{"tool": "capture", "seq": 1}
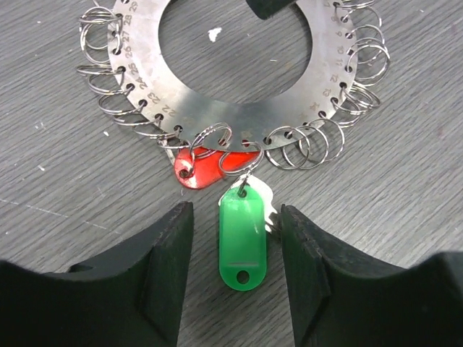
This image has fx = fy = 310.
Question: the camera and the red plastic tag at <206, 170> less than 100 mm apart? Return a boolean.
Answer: false

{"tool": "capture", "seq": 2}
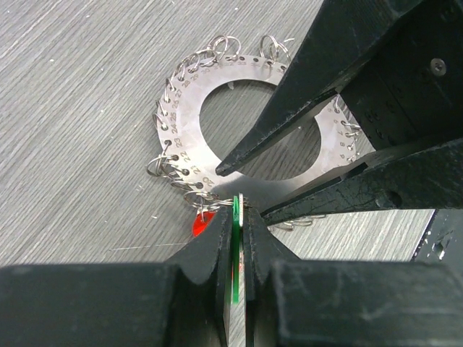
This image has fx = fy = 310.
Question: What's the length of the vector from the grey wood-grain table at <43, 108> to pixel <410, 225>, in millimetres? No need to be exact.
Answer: 285 mm

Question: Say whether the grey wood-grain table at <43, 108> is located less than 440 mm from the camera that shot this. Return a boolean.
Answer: true

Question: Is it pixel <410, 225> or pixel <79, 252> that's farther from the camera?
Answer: pixel <410, 225>

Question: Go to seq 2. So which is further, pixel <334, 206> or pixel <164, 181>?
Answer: pixel <164, 181>

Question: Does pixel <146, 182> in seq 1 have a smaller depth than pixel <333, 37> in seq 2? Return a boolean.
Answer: false

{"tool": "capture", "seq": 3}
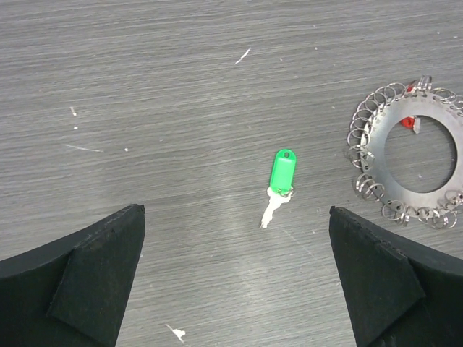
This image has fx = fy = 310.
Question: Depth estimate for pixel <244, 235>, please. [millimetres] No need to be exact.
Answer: 316 mm

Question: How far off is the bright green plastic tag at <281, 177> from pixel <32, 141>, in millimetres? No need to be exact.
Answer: 252 mm

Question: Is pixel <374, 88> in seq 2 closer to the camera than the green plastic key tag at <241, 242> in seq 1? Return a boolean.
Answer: true

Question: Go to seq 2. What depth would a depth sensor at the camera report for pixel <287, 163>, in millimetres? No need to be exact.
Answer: 235 mm

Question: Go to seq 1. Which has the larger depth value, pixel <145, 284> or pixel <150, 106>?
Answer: pixel <150, 106>

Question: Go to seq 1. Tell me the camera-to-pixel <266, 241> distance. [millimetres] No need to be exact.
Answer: 151 mm

